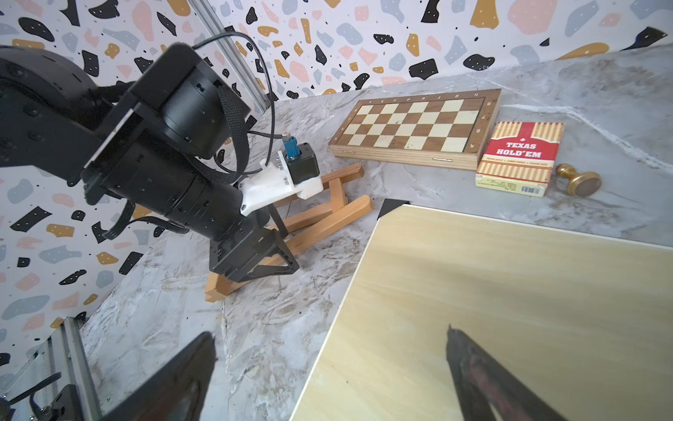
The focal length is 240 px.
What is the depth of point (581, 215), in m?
0.227
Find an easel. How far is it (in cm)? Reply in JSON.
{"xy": [328, 216], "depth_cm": 32.5}
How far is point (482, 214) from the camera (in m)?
0.267
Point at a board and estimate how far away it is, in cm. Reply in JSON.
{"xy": [433, 129], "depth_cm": 33.7}
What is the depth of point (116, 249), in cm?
57.5
